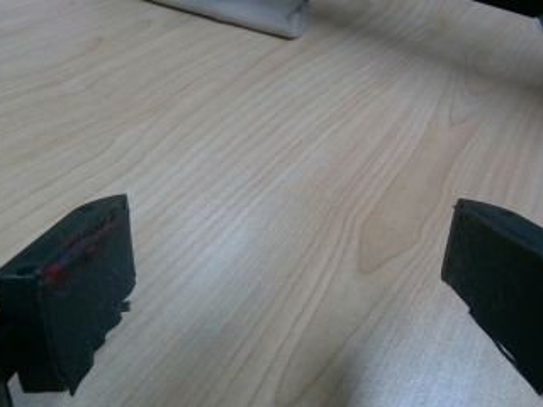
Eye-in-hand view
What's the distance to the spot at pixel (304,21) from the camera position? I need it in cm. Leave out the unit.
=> 29.4
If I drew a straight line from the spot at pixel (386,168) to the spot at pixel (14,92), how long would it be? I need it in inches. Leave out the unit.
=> 8.0
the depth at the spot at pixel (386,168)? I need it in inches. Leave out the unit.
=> 7.4
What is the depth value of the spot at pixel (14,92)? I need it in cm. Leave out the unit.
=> 19.6
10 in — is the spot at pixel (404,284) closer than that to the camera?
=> Yes.
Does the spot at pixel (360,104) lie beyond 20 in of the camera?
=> No.
